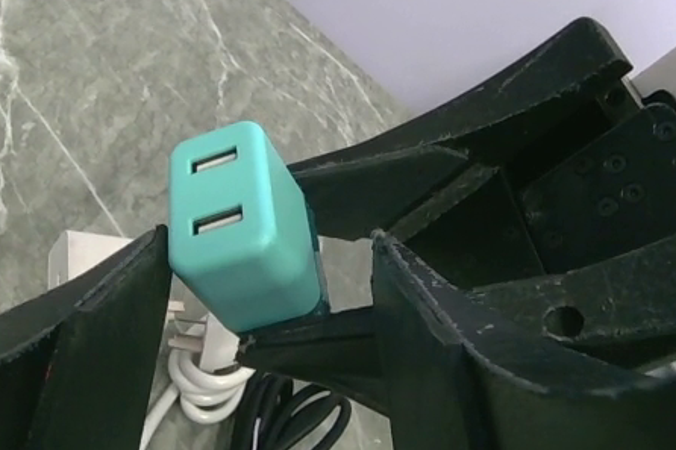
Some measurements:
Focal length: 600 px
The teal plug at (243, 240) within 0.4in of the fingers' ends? No
